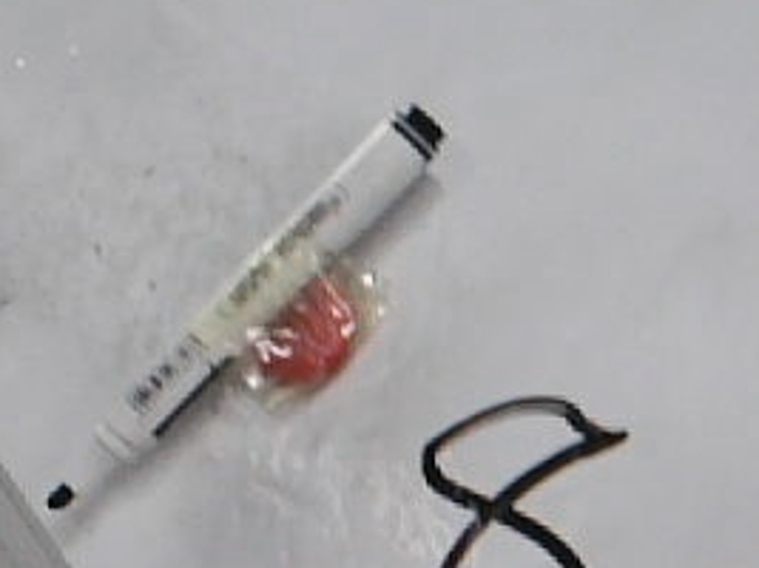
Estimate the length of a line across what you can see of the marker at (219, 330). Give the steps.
True span ≈ 13.9 cm
Opposite edges: (46, 504), (430, 120)
Apparent span = √((430 − 46)² + (504 − 120)²) = 543 px
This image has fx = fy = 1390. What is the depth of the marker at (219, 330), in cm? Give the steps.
Distance = focal length × true span / apparent span = 1390 × 13.9 / 543 = 35.6 cm
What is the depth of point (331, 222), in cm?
36.2
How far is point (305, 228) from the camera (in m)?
0.361
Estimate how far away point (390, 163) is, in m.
0.367
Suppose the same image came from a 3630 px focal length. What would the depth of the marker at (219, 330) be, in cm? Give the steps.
Distance = focal length × true span / apparent span = 3630 × 13.9 / 543 = 92.9 cm
